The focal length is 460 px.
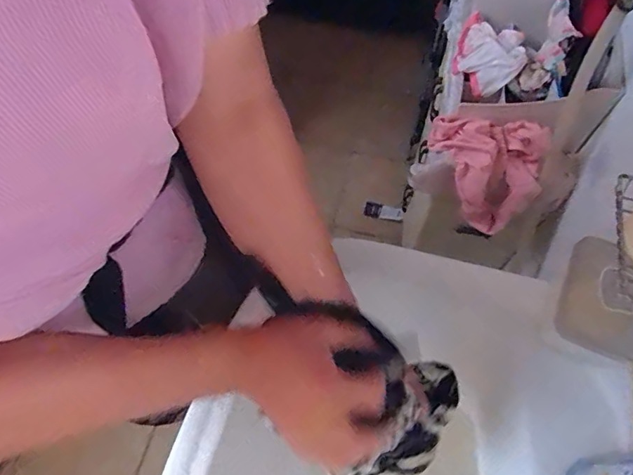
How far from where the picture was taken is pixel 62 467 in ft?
4.058

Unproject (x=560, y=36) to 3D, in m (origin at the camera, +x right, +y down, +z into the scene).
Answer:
(0.389, -0.322, 0.706)

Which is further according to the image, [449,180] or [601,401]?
[449,180]

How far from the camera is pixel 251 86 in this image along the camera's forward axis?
0.336 meters

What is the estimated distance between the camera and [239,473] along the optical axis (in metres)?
0.570

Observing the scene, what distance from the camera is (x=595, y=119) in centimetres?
69.9

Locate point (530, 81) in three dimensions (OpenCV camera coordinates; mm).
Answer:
(360, -262, 746)

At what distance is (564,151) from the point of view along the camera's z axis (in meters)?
0.764

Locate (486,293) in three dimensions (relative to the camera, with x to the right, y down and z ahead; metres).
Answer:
(0.199, 0.065, 0.527)

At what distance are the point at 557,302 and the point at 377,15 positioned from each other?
5.249 ft

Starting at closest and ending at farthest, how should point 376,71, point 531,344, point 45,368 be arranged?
point 45,368
point 531,344
point 376,71

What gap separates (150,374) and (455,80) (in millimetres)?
720

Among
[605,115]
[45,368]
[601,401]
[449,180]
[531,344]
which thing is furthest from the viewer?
[449,180]

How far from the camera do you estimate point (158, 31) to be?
0.793 feet

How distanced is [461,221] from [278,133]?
69.4cm

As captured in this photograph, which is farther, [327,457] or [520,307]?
[520,307]

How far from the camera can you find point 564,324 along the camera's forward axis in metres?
0.477

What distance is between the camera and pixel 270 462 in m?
0.580

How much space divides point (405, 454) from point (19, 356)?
310 mm

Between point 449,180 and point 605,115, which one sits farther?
point 449,180

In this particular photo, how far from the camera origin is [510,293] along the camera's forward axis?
0.513 m

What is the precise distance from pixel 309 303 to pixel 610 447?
0.337 m

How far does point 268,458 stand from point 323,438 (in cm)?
27.9
